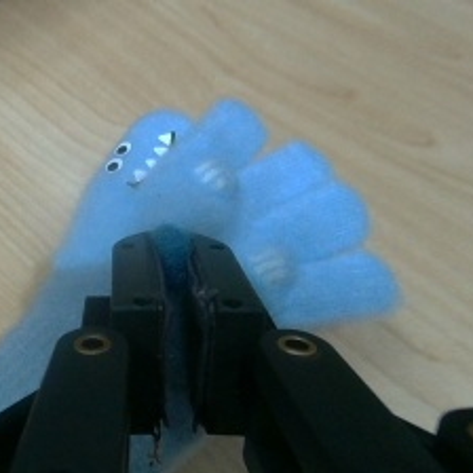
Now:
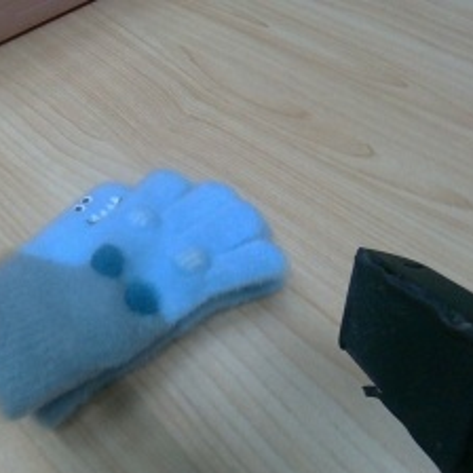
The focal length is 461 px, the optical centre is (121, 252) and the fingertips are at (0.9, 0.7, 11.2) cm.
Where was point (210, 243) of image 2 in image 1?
[297, 246]
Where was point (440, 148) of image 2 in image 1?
out of view
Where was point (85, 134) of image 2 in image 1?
[102, 118]
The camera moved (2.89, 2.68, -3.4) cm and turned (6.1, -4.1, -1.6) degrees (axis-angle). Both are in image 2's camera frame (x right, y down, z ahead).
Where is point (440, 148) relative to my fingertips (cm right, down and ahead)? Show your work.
In image 1: out of view, so can't triangulate
Estimated depth ~ 23.6 cm
Right of the camera ~ 16.5 cm
Down from the camera ~ -5.4 cm
From the fingertips = (right, down, depth) - fingertips = (16.5, -5.4, 23.6) - (0.9, 0.7, 11.2) = (15.6, -6.1, 12.4) cm
Would closing now pinch that exact spot? no
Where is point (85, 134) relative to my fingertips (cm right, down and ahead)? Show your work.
In image 1: (102, 118)
Lens distortion: small
Corrected for the turn = (102, 118) rotated by (-6.1, 4.1, 1.6) degrees = (138, 170)
Parallax in x = 138 - 85 = 53 px
Pixels from centre = 138 - 121 = 17 px
Depth = (focal length * move right - pixels from centre * move ahead) / parallax = (461 * 2.89 - 17 * (-3.4)) / 53 = (1332.29 - (-57.8)) / 53 = 1390.09 / 53 = 26.2 cm
Right of the camera = (x - centre x) * depth / focal length = (85 - 121) * 26.2 / 461 = -2.0 cm
Down from the camera = (y - centre y) * depth / focal length = (134 - 252) * 26.2 / 461 = -6.7 cm
From the fingertips = (right, down, depth) - fingertips = (-2.0, -6.7, 26.2) - (0.9, 0.7, 11.2) = (-2.9, -7.4, 15.0) cm
Would closing now pinch that exact spot? no
